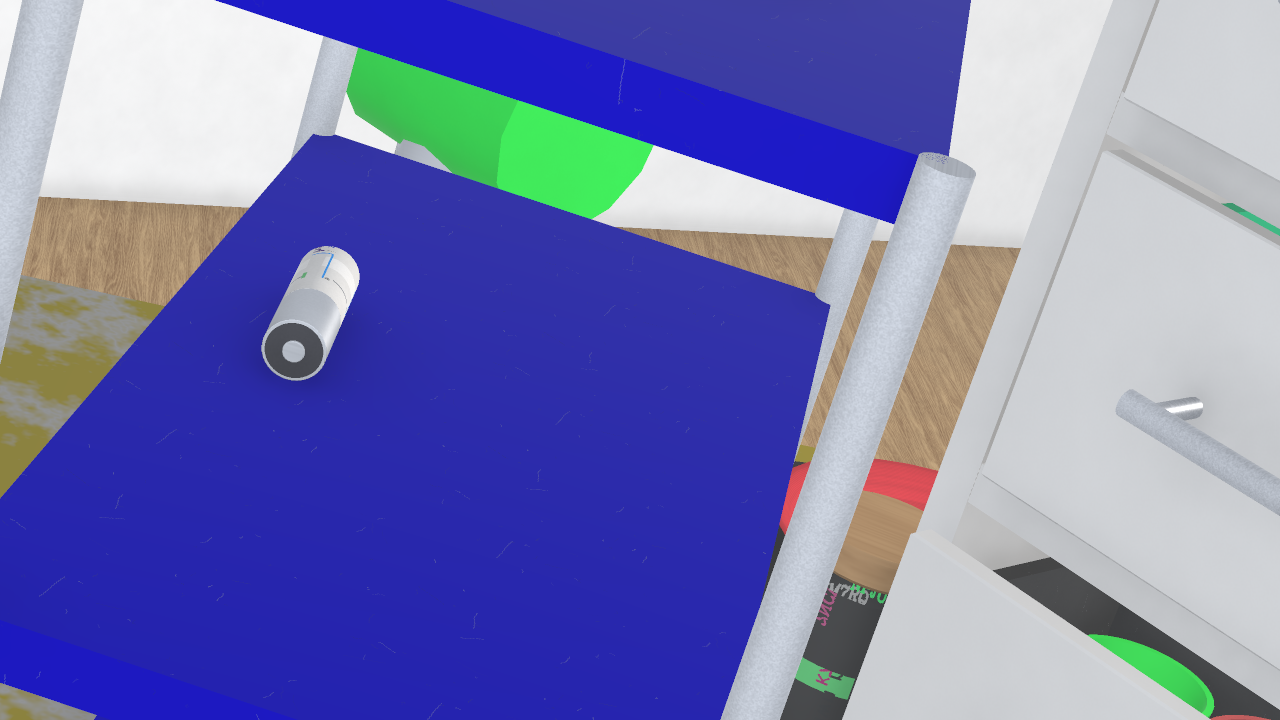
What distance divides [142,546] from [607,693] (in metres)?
0.14

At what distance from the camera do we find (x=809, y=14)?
77.5cm

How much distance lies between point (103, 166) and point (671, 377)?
112.05 inches

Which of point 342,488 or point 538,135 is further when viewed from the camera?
point 538,135

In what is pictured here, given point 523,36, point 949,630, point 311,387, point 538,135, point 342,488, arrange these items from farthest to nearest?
1. point 538,135
2. point 949,630
3. point 311,387
4. point 342,488
5. point 523,36

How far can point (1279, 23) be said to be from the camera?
1037mm

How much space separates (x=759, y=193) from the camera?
4.39 m

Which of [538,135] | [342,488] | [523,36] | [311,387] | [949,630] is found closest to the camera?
[523,36]

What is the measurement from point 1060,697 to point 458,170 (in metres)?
0.39

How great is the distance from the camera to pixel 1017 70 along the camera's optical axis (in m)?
4.54

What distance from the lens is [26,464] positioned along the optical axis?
1.31 m

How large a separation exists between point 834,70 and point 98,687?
0.25m

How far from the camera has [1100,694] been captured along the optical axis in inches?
42.30

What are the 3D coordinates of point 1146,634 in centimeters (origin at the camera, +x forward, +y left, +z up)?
(124.9, -21.3, -11.5)

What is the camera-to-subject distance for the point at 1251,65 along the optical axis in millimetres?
1046

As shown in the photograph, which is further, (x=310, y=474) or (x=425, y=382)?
(x=425, y=382)

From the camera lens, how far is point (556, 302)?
3.534ft

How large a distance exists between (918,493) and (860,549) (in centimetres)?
30.9

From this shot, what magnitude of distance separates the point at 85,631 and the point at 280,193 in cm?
34.7

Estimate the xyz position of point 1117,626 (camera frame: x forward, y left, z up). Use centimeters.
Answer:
(125.8, -20.2, -11.3)

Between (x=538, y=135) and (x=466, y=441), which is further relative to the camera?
(x=538, y=135)

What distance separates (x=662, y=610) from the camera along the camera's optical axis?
0.88 metres

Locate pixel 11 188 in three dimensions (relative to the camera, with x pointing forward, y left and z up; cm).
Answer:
(71.7, 15.2, 4.1)
